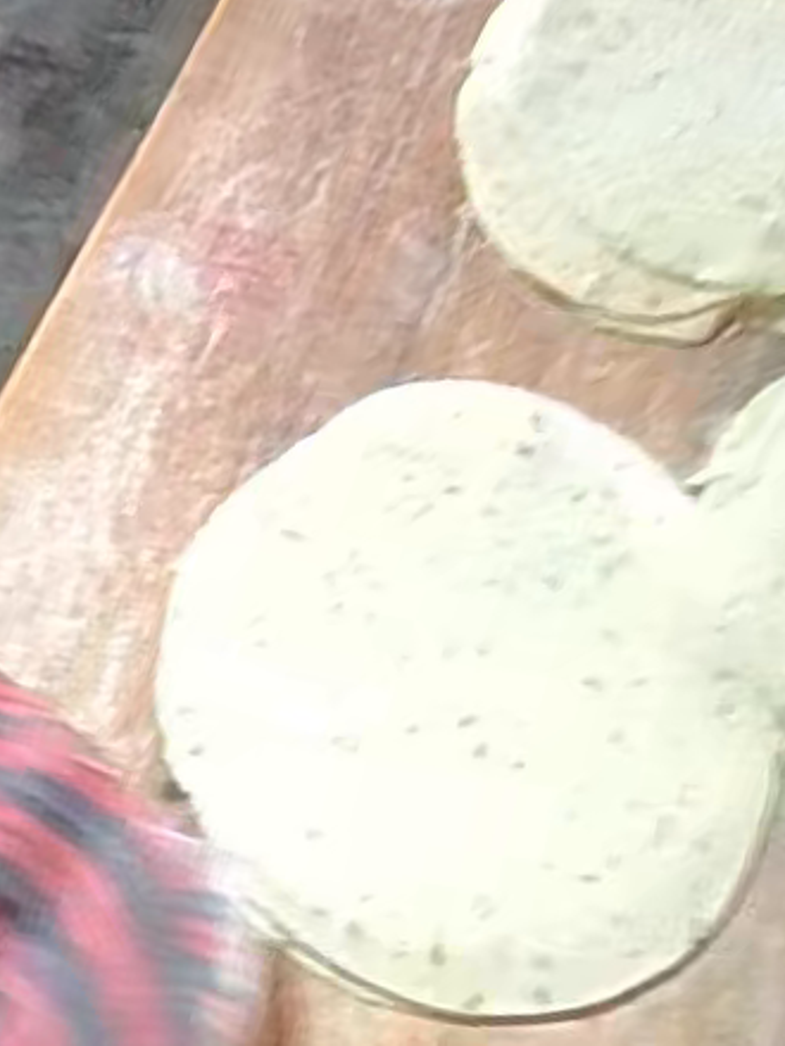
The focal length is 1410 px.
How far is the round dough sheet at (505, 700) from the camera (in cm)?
38.0
